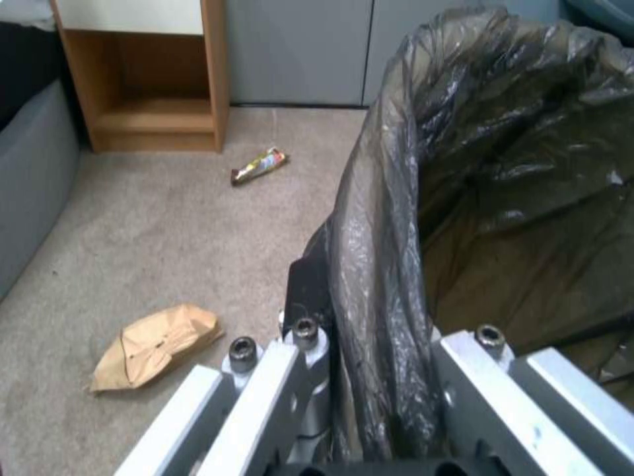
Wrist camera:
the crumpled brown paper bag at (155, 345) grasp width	9 centimetres
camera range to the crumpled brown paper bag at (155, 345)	52 centimetres
